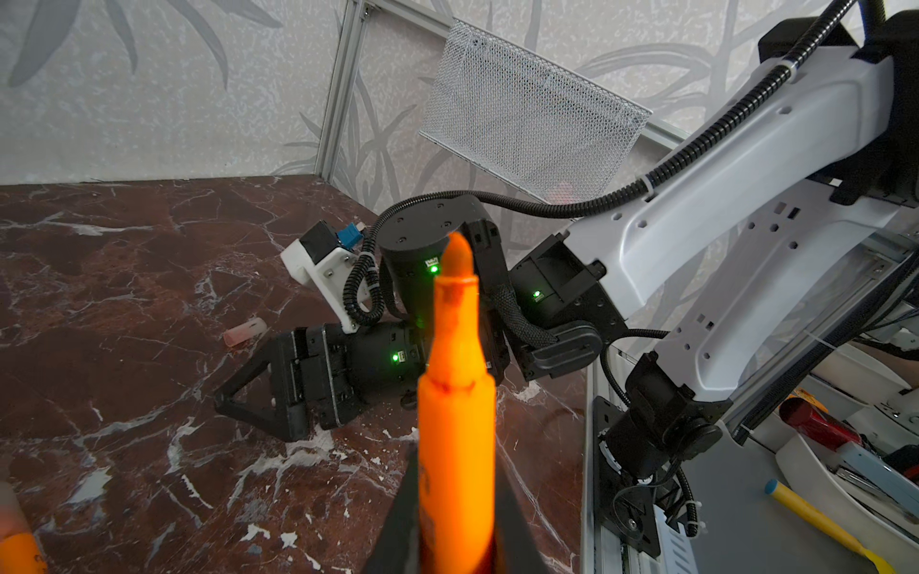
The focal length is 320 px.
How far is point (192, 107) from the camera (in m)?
0.516
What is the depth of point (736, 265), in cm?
28.1
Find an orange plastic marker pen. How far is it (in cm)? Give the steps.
Position in the image: (457, 383)
Edges: (418, 403), (495, 403)
Apparent span = 495 − 418 = 77 px
Actual span ≈ 1.4 cm
Depth = focal length × actual span / apparent span = 320 × 1.4 / 77 = 5.8 cm
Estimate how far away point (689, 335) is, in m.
0.317
